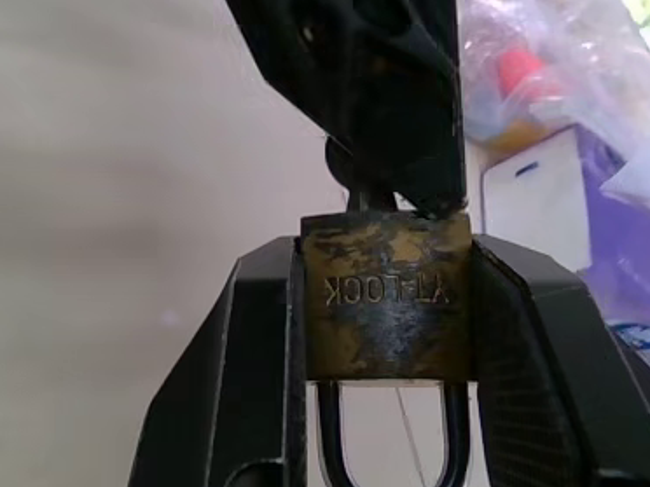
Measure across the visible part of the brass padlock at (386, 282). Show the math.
Real span ≈ 2.2 cm
Endpoints: (386, 212), (386, 379)
Span in the image = 379 − 212 = 167 px
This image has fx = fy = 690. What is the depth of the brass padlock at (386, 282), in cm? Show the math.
Distance = focal length × real span ÷ span in the image = 690 × 2.2 ÷ 167 = 9.1 cm
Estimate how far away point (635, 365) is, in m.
0.065
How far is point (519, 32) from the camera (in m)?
0.391
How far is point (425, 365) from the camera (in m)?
0.088
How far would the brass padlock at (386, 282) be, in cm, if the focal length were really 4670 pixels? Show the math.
Distance = focal length × real span ÷ span in the image = 4670 × 2.2 ÷ 167 = 61.5 cm
